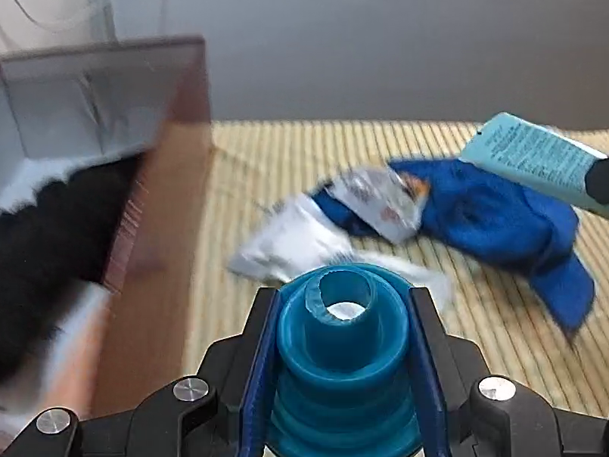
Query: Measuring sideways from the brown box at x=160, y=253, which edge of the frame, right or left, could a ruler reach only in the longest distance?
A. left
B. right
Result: B.
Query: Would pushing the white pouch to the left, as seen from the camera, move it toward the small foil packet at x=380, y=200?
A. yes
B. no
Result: B.
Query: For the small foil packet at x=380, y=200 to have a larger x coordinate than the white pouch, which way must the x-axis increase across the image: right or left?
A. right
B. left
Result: A.
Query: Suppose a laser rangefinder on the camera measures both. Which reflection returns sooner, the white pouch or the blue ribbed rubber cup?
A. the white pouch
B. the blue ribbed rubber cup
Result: B.
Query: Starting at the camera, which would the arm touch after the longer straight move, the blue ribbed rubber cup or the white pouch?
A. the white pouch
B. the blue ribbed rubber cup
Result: A.
